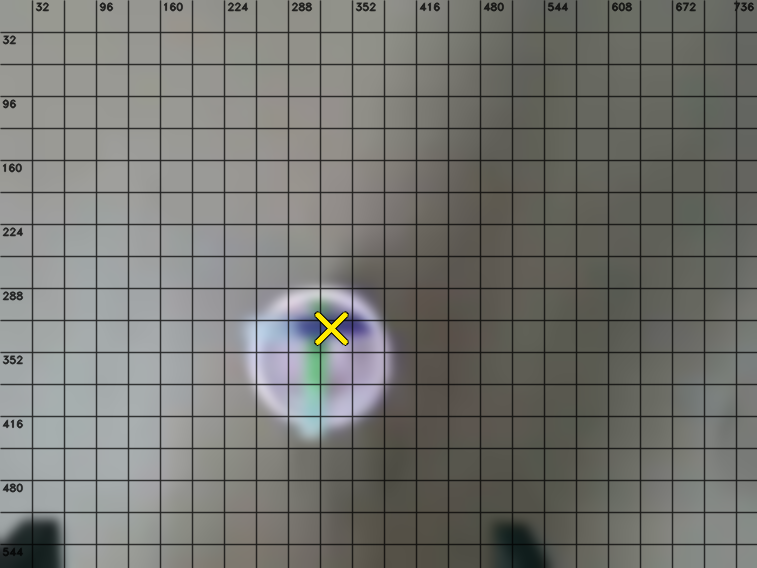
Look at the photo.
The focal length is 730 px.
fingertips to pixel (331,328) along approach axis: 36.7 cm
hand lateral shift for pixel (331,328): right 1.1 cm
